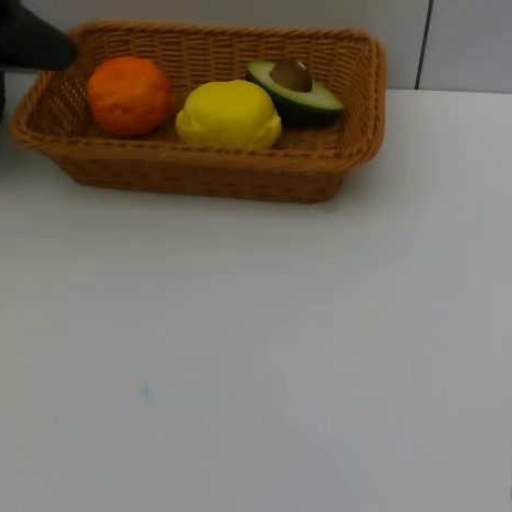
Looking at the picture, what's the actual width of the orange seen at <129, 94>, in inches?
2.8 inches.
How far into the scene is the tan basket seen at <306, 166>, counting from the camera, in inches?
19.2 inches.
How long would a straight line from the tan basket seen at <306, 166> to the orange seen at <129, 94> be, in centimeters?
17.6 centimeters.
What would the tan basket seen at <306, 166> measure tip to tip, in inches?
11.6 inches.
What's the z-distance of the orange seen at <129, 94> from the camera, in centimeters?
56.4 centimeters.
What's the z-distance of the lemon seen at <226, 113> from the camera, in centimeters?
53.1 centimeters.
